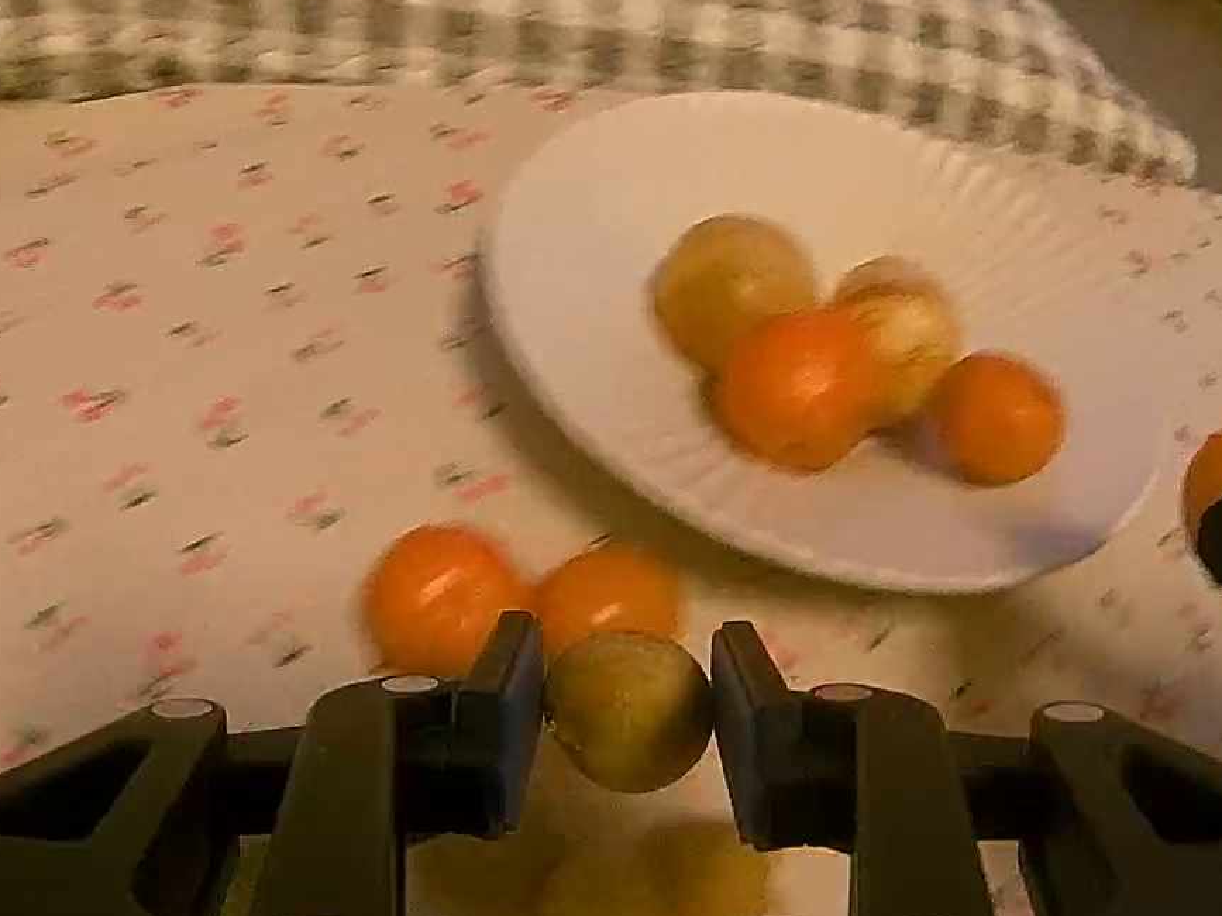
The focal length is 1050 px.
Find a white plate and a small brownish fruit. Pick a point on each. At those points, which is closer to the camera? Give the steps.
White plate: at (599, 338), depth ≈ 29.1 cm
Small brownish fruit: at (630, 709), depth ≈ 13.3 cm
Depths: 13.3 < 29.1
Closer to the camera: small brownish fruit
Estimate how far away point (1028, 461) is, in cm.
27.0
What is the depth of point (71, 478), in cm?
25.8
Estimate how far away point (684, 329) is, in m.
0.300
